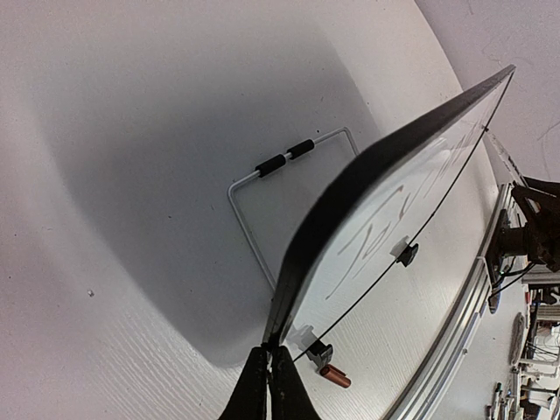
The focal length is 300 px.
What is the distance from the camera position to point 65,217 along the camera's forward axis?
16.6 cm

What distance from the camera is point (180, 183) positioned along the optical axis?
8.36 inches

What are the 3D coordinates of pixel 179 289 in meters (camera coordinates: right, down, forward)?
(-0.066, 0.061, 0.201)

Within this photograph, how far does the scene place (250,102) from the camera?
0.254 metres

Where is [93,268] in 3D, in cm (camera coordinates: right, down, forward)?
(-12.0, 4.2, 17.1)

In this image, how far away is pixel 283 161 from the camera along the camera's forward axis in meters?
0.253

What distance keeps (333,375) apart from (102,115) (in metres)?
0.298

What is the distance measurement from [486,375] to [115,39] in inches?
33.99

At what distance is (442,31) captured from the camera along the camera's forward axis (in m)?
0.540

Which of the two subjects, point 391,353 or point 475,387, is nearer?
point 391,353

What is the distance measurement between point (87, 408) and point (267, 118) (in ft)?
0.915

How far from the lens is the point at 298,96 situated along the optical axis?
0.284 meters

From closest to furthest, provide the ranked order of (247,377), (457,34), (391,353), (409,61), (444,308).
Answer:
1. (247,377)
2. (391,353)
3. (444,308)
4. (409,61)
5. (457,34)

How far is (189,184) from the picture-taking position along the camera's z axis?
216 millimetres

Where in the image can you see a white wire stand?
(246, 226)

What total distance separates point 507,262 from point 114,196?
742 mm

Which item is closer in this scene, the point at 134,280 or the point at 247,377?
the point at 247,377

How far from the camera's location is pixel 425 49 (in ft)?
1.596
